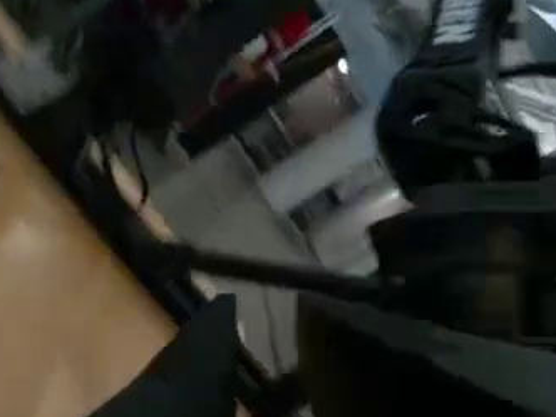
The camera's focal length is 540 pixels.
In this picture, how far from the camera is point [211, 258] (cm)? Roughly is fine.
About 51 cm from the camera.
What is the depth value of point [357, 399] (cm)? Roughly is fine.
Roughly 8 cm.
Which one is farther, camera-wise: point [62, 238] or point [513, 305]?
Point [62, 238] is farther.
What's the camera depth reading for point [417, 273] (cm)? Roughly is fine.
Point [417, 273] sits about 20 cm away.
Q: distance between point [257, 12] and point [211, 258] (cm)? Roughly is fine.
About 22 cm apart.
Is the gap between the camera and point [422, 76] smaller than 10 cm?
no
